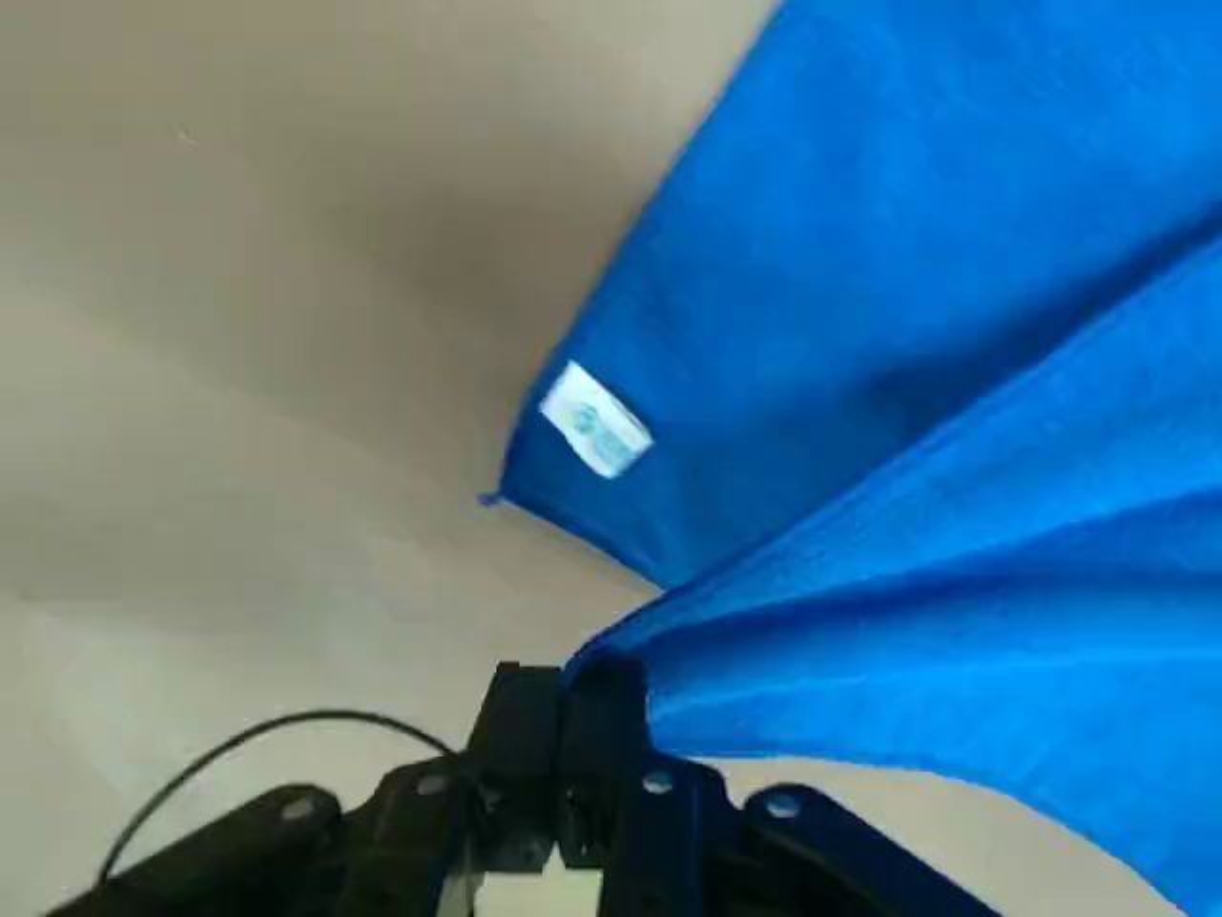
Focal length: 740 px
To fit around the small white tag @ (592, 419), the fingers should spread 23 mm.
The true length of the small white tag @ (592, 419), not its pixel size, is 35 mm.
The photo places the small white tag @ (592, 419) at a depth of 236 mm.
